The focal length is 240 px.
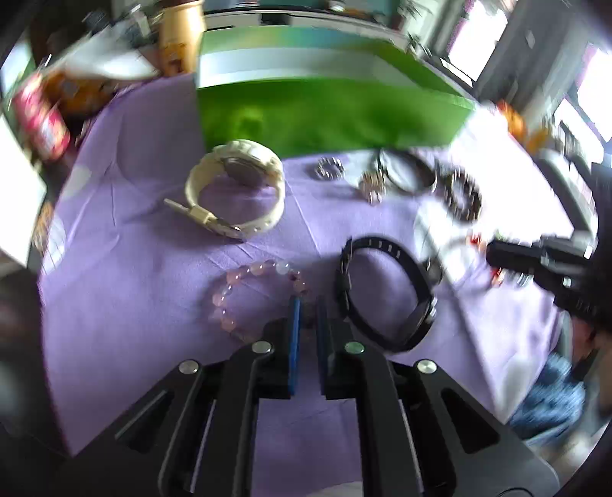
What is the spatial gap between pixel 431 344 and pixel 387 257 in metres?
0.069

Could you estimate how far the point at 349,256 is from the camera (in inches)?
5.13

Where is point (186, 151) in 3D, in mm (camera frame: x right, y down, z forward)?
(-102, -77, 172)

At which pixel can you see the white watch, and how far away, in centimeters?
(237,187), 16.2 centimeters

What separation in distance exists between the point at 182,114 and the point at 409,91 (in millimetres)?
220

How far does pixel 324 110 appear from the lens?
14.8cm

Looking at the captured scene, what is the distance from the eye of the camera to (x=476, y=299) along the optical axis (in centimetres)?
15.1

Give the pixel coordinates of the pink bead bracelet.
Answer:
[245,291]

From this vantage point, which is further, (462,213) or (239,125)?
(462,213)

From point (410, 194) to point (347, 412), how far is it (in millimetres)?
174

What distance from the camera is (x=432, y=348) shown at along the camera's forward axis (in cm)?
12.9

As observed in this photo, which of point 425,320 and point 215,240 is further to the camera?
point 215,240

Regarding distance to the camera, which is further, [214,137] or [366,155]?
[366,155]

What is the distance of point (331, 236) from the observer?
0.156m

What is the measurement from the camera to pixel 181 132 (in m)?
0.183

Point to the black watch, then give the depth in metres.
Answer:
(383, 291), 0.144 metres

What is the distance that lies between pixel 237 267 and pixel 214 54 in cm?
28.2

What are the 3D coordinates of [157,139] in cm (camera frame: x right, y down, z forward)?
(-14.1, -9.8, 17.6)

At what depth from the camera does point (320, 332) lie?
0.090 metres

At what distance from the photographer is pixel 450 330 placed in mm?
137
